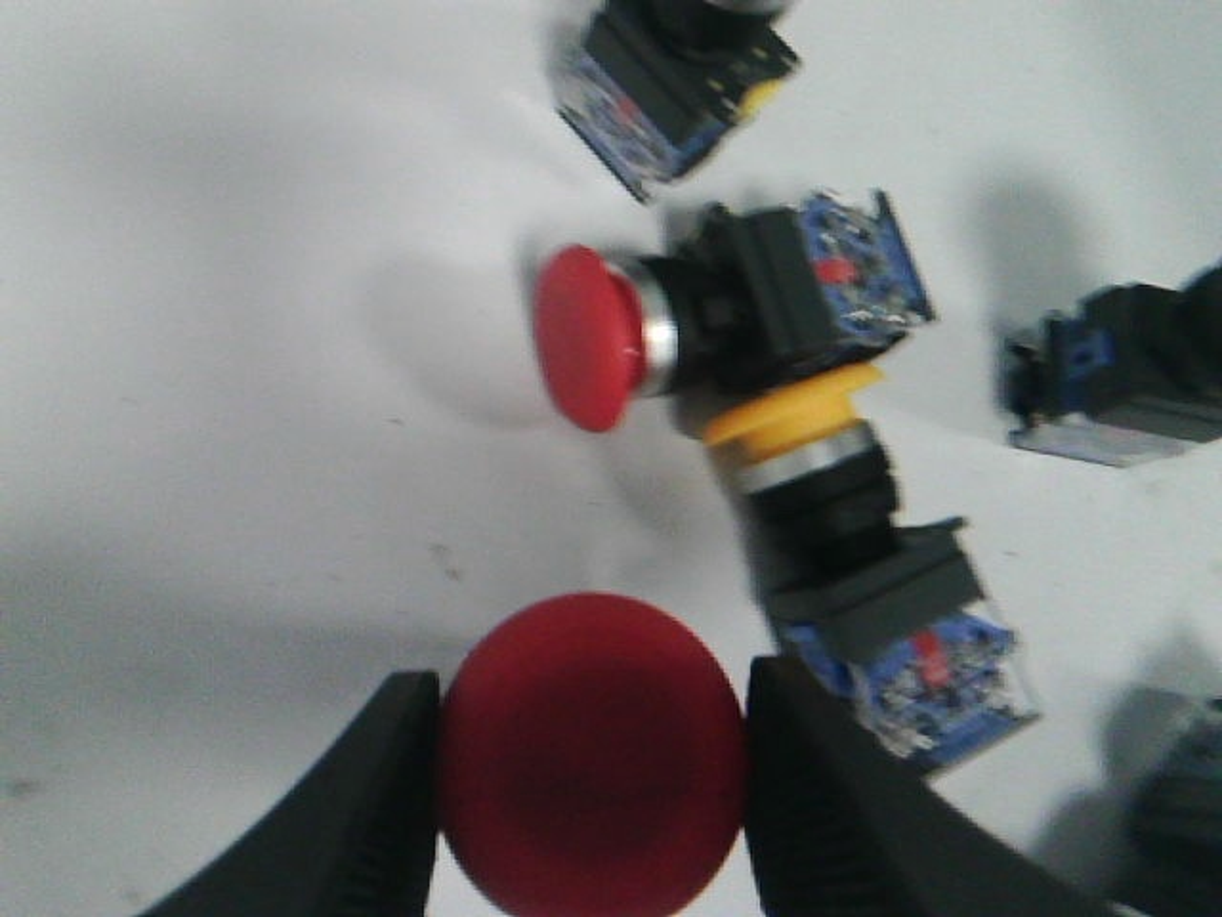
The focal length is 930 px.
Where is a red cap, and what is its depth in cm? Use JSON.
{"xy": [587, 310], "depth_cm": 16.3}
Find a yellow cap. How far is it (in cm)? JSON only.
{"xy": [812, 409], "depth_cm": 17.3}
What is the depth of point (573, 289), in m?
0.17
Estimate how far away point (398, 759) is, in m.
0.08
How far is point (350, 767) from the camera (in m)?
0.08
